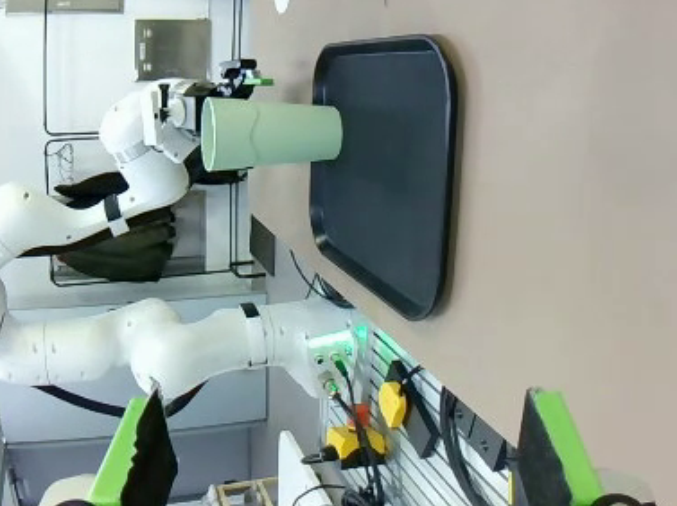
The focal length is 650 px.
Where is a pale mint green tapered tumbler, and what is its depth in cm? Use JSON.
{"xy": [246, 135], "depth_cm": 71.7}
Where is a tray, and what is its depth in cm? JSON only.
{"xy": [383, 198], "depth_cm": 67.7}
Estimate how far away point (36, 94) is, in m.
4.00
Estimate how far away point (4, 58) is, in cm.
387.3
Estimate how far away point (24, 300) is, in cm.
411.5
